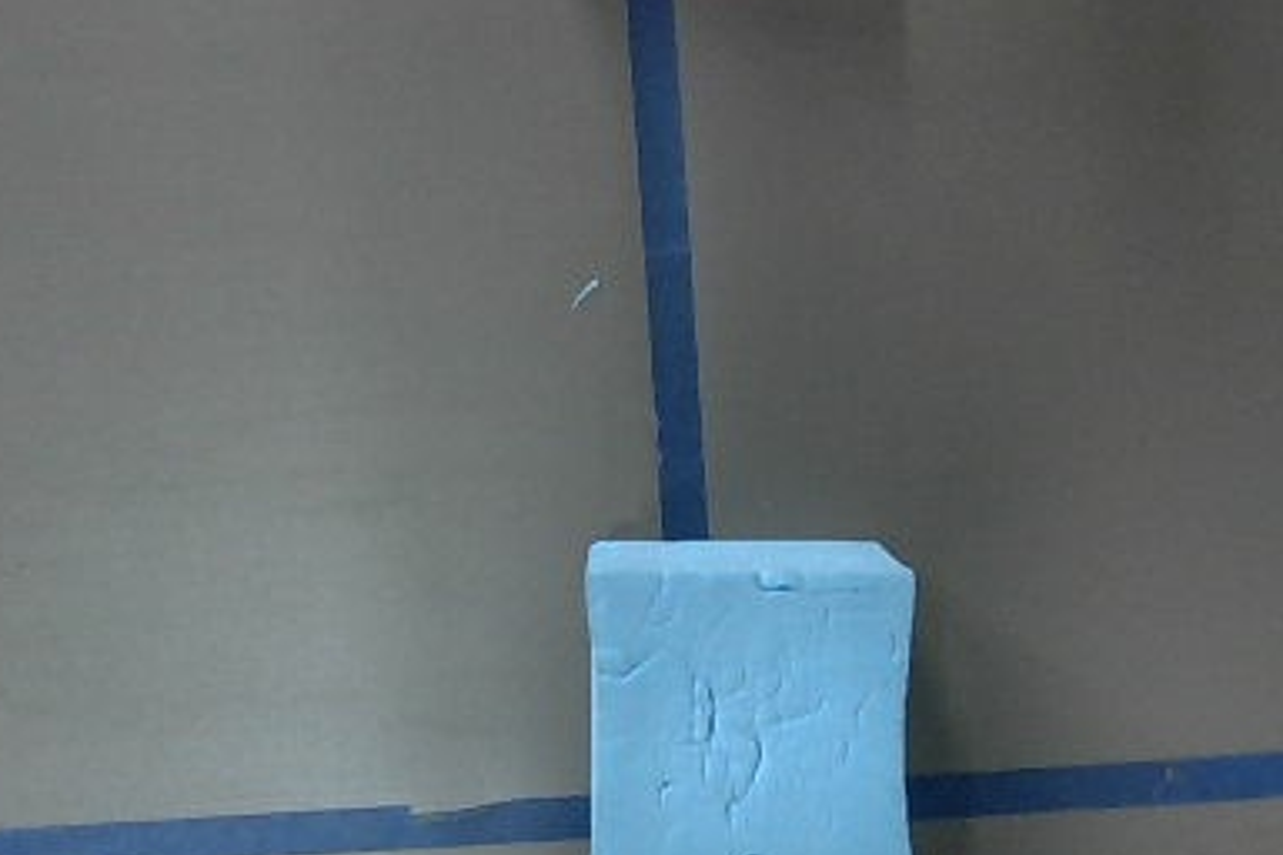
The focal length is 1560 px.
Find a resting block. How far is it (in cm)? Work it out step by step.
Location: (750, 662)
Edges: (593, 721), (903, 721)
Span in pixels = 903 - 593 = 310 px
Actual span ~ 6.1 cm
Distance = focal length * actual span / span in pixels = 1560 * 6.1 / 310 = 30.7 cm
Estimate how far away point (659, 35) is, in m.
0.346
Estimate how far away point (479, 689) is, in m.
0.370
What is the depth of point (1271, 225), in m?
0.349
